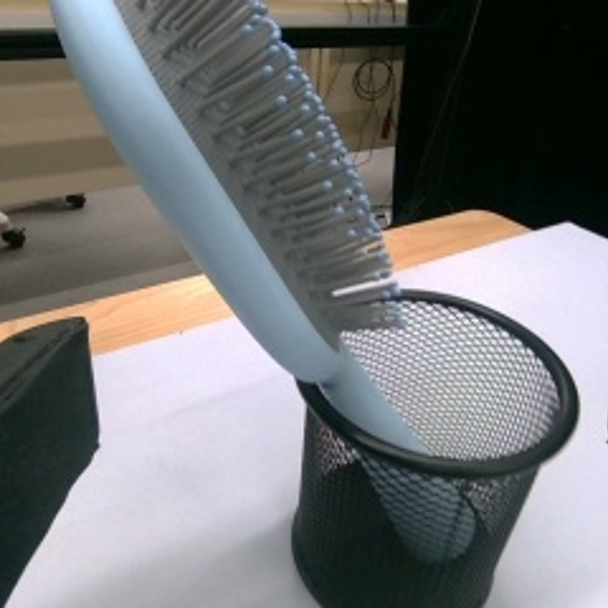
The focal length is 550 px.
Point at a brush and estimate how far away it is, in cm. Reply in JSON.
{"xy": [206, 102], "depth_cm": 10.8}
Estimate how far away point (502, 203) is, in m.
1.530
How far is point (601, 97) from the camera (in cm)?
123.7
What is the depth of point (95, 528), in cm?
23.1
